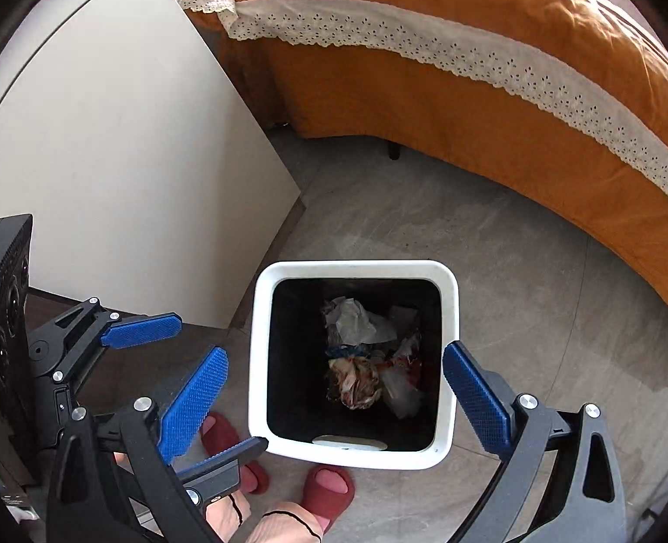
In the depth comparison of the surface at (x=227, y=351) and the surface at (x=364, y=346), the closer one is the surface at (x=364, y=346).
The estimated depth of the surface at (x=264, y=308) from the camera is eleven inches.
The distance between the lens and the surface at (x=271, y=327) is eleven inches.
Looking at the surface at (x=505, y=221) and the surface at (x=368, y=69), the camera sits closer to the surface at (x=368, y=69).
